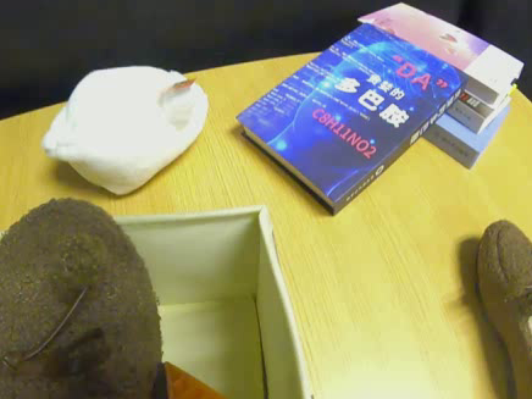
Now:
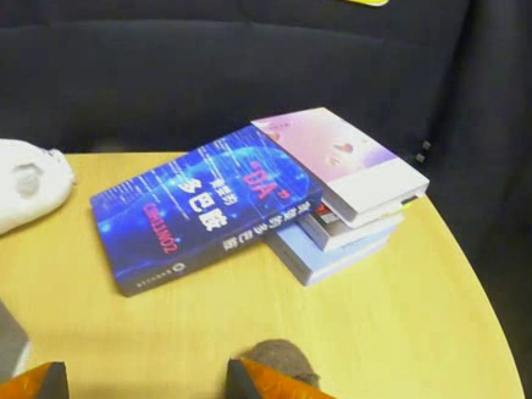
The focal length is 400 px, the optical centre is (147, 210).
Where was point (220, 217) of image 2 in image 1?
[399, 112]
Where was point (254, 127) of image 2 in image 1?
[367, 24]
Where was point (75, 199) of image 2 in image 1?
[208, 125]
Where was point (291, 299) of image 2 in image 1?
[465, 183]
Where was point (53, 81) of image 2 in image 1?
[122, 3]
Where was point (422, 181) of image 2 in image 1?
[519, 64]
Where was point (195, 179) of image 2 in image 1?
[349, 79]
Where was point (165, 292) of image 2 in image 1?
[365, 201]
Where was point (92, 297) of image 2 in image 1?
[294, 225]
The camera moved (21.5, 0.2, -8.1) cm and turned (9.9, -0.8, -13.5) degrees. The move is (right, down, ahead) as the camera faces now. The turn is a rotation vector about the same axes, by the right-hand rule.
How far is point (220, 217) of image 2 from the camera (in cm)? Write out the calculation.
In image 1: (399, 112)
Lens distortion: too large to triangulate
Depth by eye ≈ 46.3 cm
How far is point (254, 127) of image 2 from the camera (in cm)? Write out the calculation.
In image 1: (367, 24)
Lens distortion: too large to triangulate
Depth by eye ≈ 57.1 cm
